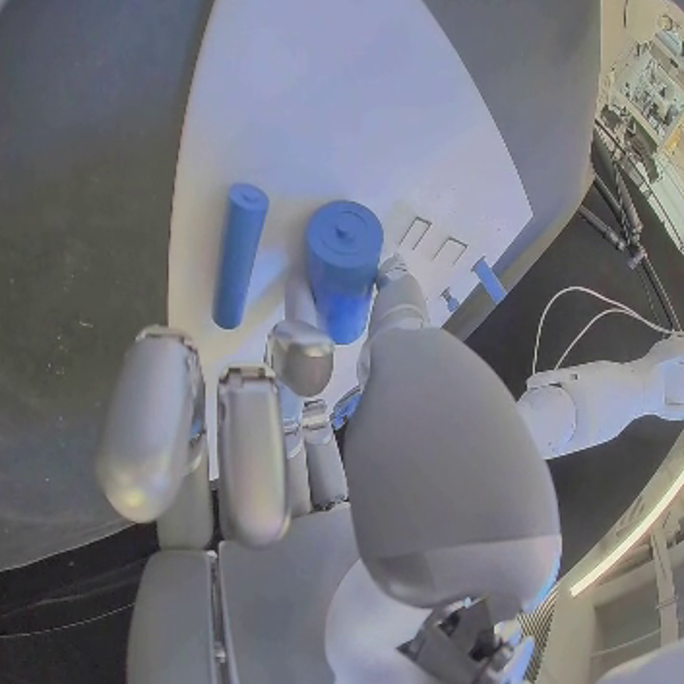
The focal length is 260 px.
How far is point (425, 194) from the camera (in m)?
0.141
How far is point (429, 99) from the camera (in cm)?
9.5
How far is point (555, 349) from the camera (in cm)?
62.8
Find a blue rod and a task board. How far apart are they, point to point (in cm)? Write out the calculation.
Blue rod: at (239, 250), depth ~ 8.1 cm
Task board: at (384, 64), depth ~ 7.4 cm
Difference across the image ~ 7.7 cm
Depth difference = 8.1 - 7.4 = 0.7 cm
Total distance = sqrt(difference across the image**2 + depth difference**2) = sqrt(7.7**2 + 0.7**2) = 7.7 cm
